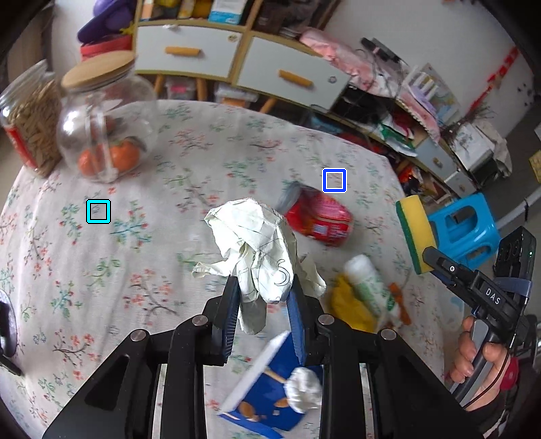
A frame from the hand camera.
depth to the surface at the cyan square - 16.7 cm
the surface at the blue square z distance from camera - 31.4 cm
